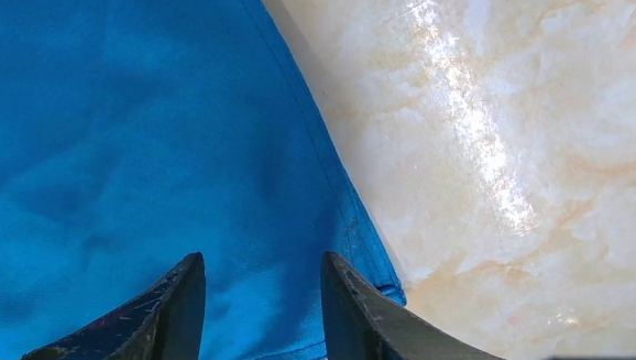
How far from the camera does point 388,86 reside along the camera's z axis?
16.1 centimetres

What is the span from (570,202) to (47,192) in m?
0.192

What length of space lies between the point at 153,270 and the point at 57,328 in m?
0.057

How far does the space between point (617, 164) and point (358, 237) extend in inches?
3.52

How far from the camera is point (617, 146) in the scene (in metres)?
0.165

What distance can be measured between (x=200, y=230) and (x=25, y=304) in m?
0.090

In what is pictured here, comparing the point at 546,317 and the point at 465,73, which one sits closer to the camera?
the point at 465,73

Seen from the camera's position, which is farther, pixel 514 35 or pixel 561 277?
pixel 561 277

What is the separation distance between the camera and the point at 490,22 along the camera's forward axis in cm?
15.4

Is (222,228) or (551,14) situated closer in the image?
(551,14)

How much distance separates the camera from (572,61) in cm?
15.7

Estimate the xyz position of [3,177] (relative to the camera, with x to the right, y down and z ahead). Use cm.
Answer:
(-12.3, -0.1, 17.6)

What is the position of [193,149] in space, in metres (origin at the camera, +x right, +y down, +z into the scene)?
(-0.045, -0.011, 0.169)

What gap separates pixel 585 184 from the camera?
0.169 metres

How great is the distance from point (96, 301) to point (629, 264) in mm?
206

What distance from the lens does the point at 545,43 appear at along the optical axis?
15.5 centimetres

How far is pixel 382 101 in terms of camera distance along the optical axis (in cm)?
16.3

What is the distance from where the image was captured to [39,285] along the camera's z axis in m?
0.191

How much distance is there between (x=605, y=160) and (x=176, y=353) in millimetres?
149

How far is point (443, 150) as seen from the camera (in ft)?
0.549

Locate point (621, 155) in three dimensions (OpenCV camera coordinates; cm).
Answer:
(9.9, -0.8, 16.5)
